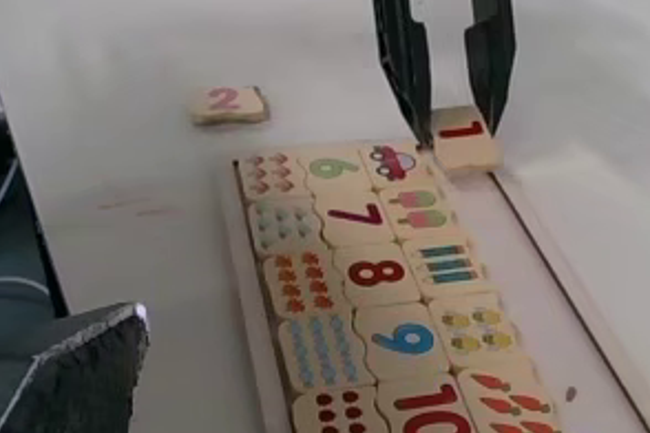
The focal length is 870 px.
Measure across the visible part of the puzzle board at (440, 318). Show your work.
Real size ≈ 12.7 cm
Edge pixels: (251, 353), (583, 292)
Apparent size = √((583 − 251)² + (353 − 292)²) = 338 px
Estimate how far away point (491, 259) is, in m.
0.340
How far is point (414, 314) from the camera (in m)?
0.311
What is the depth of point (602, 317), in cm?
32.1
